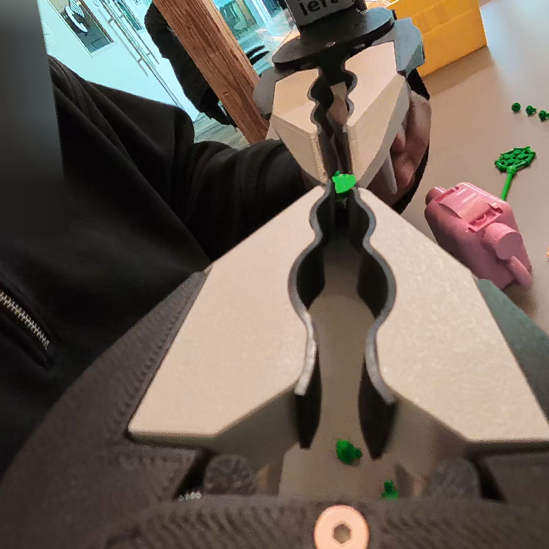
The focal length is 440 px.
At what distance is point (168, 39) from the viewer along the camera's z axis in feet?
7.09

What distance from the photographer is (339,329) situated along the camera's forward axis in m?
0.29

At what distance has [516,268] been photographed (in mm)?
212

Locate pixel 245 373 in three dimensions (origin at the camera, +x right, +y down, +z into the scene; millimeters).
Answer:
(-4, 16, 77)

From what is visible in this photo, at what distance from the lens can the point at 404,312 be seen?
8.3 centimetres

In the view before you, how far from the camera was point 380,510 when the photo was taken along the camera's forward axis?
0.177 feet

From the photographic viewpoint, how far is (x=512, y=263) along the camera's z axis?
8.38 inches

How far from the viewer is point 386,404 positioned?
0.07 meters

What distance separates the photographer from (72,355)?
11.03 inches

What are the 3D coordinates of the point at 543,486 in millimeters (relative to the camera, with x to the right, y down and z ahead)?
(36, 28, 56)

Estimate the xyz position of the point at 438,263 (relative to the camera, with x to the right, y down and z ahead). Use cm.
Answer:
(3.7, -0.3, 9.3)

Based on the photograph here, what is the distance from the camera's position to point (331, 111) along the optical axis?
8.76 inches
